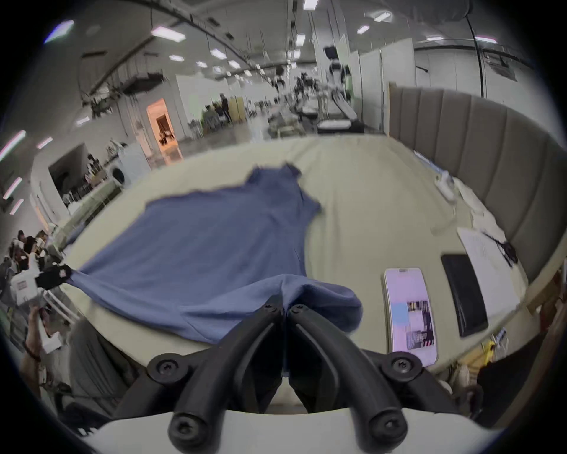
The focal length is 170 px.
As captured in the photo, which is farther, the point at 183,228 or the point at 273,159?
the point at 273,159

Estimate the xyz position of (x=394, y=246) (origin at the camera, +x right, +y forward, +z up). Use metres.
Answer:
(0.204, 0.265, -0.035)

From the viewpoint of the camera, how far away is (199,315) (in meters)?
0.177

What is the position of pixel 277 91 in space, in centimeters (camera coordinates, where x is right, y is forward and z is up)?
(-13.6, 290.2, 297.2)

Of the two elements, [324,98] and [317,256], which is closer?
[317,256]

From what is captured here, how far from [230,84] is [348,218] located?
27.191 feet

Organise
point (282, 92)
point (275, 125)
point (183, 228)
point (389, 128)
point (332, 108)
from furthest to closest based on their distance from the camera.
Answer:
1. point (332, 108)
2. point (282, 92)
3. point (275, 125)
4. point (389, 128)
5. point (183, 228)

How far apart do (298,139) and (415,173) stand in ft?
2.220

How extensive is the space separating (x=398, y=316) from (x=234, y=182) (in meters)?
0.562

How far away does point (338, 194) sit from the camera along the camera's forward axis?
0.406 meters

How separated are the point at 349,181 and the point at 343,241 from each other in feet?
0.788

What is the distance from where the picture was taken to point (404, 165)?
0.506 meters

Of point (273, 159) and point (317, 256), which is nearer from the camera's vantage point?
point (317, 256)

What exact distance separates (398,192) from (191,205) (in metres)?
0.591

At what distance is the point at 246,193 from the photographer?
1.475ft

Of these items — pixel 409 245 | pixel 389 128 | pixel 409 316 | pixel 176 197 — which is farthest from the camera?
pixel 389 128

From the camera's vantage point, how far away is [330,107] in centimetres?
406.4

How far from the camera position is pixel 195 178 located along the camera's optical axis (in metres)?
0.656

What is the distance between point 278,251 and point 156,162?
20.835ft

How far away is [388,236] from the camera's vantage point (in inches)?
11.13

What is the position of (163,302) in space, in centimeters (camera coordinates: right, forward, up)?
(-19.1, 20.7, -11.9)

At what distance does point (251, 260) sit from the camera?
10.99 inches

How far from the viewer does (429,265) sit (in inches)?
8.56
